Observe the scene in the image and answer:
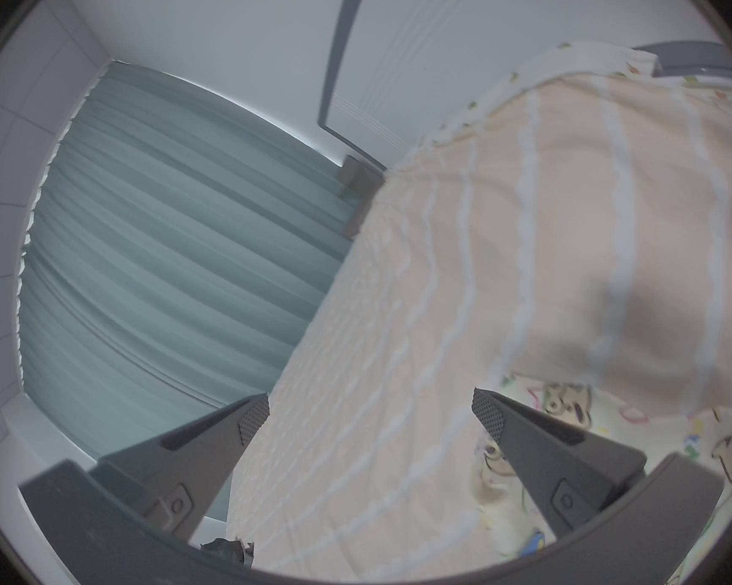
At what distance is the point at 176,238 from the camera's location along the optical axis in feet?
3.236

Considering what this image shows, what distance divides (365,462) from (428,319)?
0.744 feet

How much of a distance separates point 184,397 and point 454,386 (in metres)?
1.685

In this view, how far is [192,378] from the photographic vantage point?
3.687 ft

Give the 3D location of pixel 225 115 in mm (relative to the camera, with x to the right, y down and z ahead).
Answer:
(-858, -1077, 956)

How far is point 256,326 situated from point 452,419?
1.275 meters

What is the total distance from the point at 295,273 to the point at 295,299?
155mm

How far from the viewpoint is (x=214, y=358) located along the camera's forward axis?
116.2cm

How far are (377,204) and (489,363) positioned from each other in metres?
0.457

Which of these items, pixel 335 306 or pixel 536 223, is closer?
pixel 536 223

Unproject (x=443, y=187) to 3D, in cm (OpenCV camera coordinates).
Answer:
(9.9, -13.5, 25.6)

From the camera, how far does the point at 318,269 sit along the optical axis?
4.267ft

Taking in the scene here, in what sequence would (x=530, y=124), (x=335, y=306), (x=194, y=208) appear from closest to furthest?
(x=530, y=124), (x=335, y=306), (x=194, y=208)

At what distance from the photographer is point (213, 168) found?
99.8 centimetres

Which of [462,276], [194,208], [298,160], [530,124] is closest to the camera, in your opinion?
[530,124]

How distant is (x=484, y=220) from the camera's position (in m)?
0.191

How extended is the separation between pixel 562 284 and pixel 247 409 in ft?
0.694

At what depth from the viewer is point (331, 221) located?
1.312 metres

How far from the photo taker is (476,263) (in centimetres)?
22.2

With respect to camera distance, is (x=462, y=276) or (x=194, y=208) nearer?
(x=462, y=276)

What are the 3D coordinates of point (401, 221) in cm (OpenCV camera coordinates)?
(6.3, -12.8, 38.0)

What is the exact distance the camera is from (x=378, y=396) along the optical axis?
12.78 inches

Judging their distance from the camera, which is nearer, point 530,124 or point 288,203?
point 530,124
